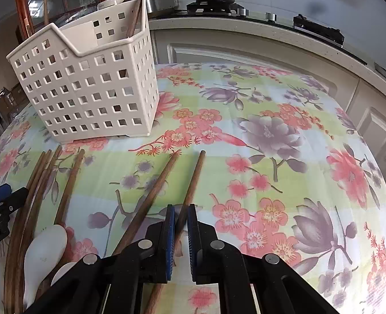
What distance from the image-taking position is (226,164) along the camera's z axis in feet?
0.533

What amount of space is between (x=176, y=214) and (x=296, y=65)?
53.1 cm

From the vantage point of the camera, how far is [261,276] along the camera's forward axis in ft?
0.196

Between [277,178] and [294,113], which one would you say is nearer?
[277,178]

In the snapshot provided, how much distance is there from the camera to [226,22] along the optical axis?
405mm

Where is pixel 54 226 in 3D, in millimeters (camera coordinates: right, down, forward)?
(-117, 58, 106)

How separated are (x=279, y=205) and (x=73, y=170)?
0.205m

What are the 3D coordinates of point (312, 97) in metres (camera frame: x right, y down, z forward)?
(0.226, -0.115, 0.263)

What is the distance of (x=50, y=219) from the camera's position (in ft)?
0.402

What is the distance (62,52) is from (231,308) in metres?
0.201

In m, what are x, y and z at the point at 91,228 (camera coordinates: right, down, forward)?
(-0.085, 0.059, 0.121)

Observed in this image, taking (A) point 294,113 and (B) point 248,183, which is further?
(A) point 294,113

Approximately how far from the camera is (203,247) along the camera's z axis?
0.077 m

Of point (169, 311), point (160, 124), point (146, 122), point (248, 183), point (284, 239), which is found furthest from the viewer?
point (160, 124)

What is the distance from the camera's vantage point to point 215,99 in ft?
0.787

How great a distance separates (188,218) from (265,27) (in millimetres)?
518

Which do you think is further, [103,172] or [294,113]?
[294,113]

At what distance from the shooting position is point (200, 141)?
7.22 inches

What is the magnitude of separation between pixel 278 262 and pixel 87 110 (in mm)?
201

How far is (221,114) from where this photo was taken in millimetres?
216

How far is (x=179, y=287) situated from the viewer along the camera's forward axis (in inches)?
3.69

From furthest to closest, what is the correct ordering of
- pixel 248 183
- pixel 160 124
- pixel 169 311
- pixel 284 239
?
1. pixel 160 124
2. pixel 248 183
3. pixel 284 239
4. pixel 169 311

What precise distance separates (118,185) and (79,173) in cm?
5.5
